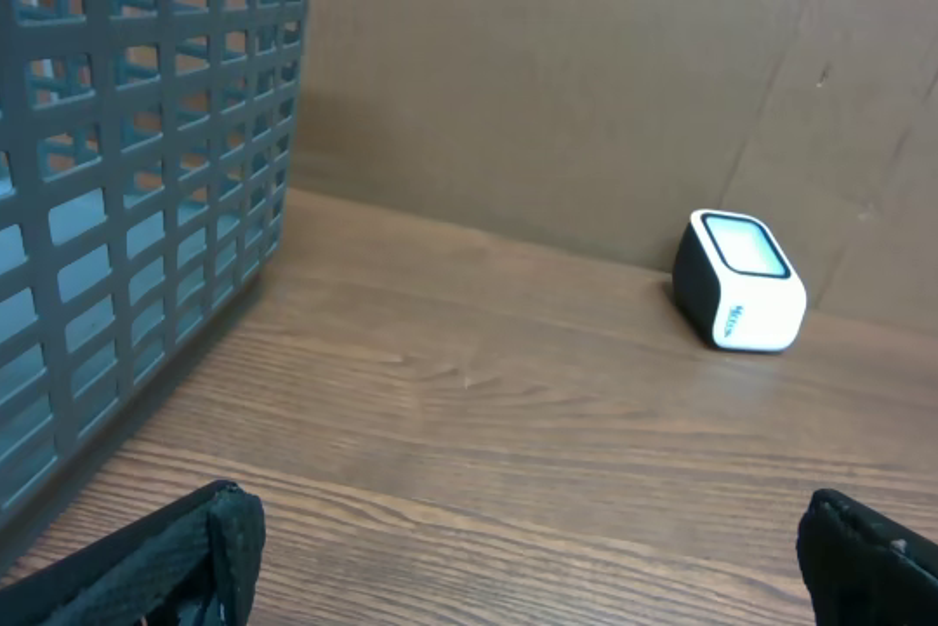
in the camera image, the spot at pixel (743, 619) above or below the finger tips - Below.
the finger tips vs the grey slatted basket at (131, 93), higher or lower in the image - Lower.
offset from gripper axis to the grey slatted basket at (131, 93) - Left by 14cm; up by 5cm.
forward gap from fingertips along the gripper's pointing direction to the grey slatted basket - 15cm.
